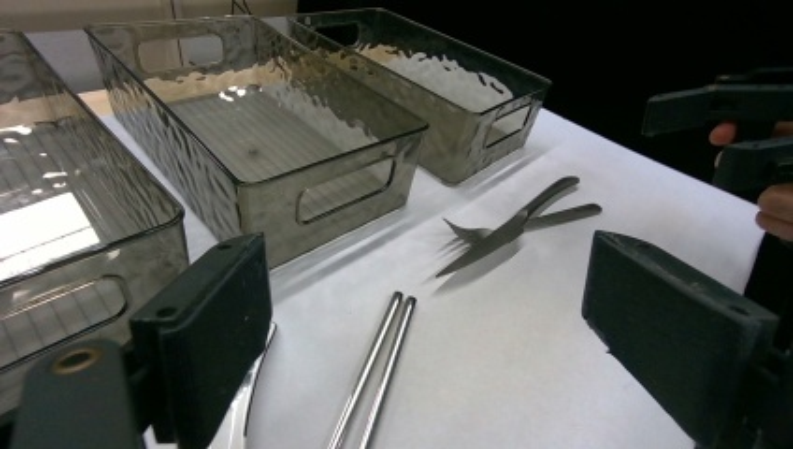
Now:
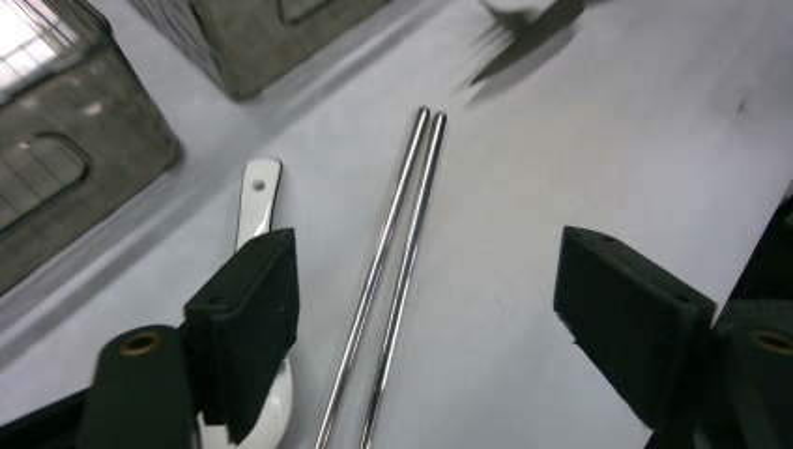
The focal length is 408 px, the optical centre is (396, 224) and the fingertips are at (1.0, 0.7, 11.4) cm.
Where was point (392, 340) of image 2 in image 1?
out of view
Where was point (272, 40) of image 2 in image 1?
[286, 234]
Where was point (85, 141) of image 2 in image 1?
[134, 285]
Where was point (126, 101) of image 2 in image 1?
[172, 263]
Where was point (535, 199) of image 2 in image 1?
[491, 373]
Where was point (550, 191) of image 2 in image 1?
[504, 367]
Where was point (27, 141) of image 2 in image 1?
[95, 280]
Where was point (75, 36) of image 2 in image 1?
[154, 218]
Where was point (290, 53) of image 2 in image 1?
[298, 245]
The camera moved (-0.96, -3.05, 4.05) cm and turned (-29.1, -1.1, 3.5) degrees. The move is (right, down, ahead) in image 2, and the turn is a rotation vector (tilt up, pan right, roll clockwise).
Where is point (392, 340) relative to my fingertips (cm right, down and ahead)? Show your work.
Same point in image 1: out of view, so can't triangulate
Depth by eye ≈ 18.1 cm
Right of the camera = (x - centre x) × depth / focal length = (392 - 396) × 18.1 / 408 = -0.2 cm
Down from the camera = (y - centre y) × depth / focal length = (340 - 224) × 18.1 / 408 = 5.1 cm
Offset = (right, down, depth) - fingertips = (-0.2, 5.1, 18.1) - (1.0, 0.7, 11.4) = (-1.2, 4.4, 6.7) cm
Would closing now pinch that exact spot? no
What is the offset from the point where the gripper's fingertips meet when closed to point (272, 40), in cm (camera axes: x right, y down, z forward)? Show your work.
Same point in image 1: (286, 234)
Lens distortion: small, but the shift is too small to rely on once the turn is undone
Depth by eye ≈ 19.1 cm
Right of the camera = (x - centre x) × depth / focal length = (272 - 396) × 19.1 / 408 = -5.8 cm
Down from the camera = (y - centre y) × depth / focal length = (40 - 224) × 19.1 / 408 = -8.6 cm
Offset = (right, down, depth) - fingertips = (-5.8, -8.6, 19.1) - (1.0, 0.7, 11.4) = (-6.8, -9.3, 7.7) cm
Would closing now pinch that exact spot? no
